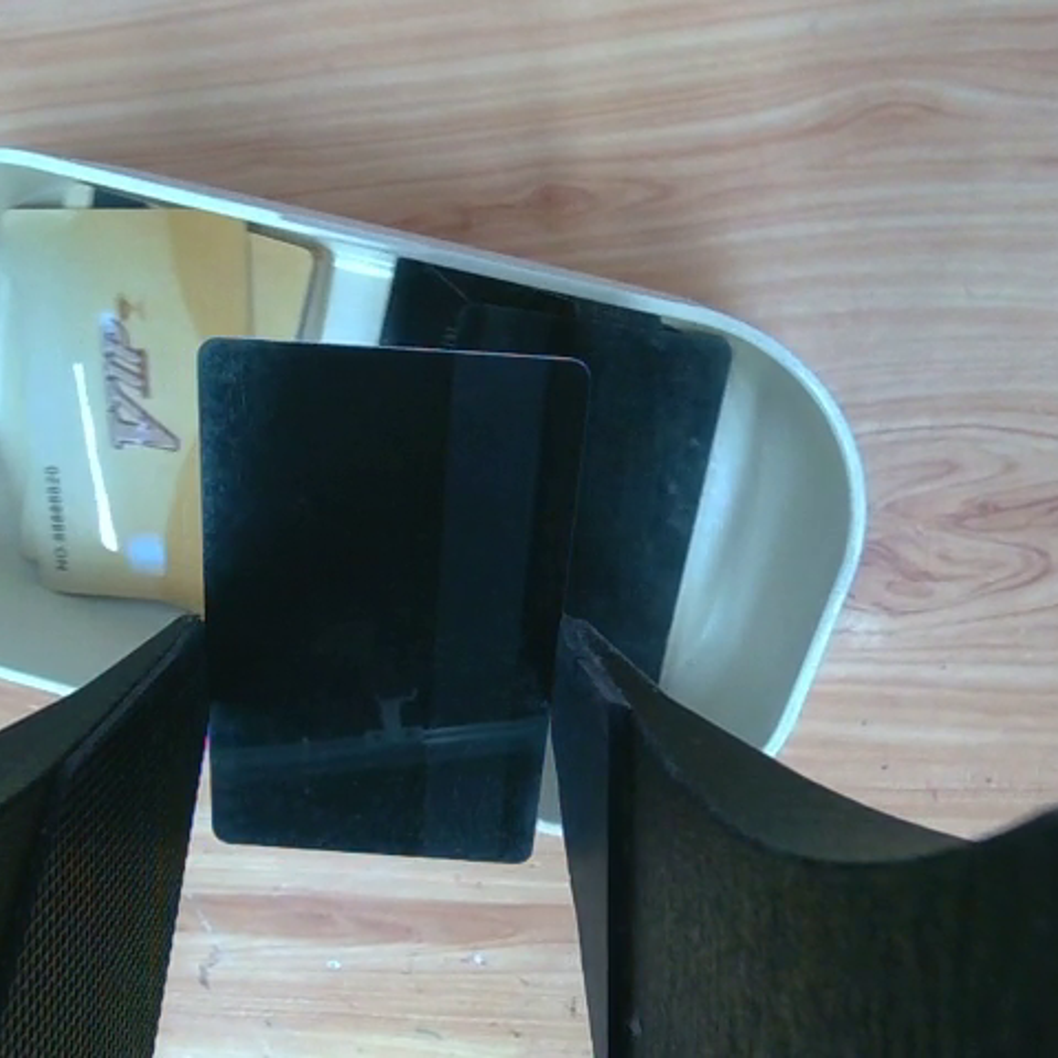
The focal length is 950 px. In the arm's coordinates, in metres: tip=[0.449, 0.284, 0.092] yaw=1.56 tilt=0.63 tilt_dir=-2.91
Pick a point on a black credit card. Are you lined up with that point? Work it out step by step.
Black credit card: at (389, 463)
Spot straight below the gripper: (384, 647)
Error right in the image ≈ 0.003 m
Error up in the image ≈ 0.031 m
Image right, in the arm's axes = (cos(yaw), sin(yaw)) = (cos(1.56), sin(1.56)) = (0.011, 1.000)
Image up, in the arm's axes = (-sin(yaw), cos(yaw)) = (-1.000, 0.011)
Move = error right · image right + error up · image up = 0.003 · (0.011, 1.000) + 0.031 · (-1.000, 0.011) = (-0.031, 0.003) m
Goal = tip + move = (0.449, 0.284) + (-0.031, 0.003) = (0.418, 0.287) m
Length of the move = √((-0.031)² + 0.003²) = 0.031 m
Lined up (within 0.02 m)? 0.031 ≥ 0.02, so no
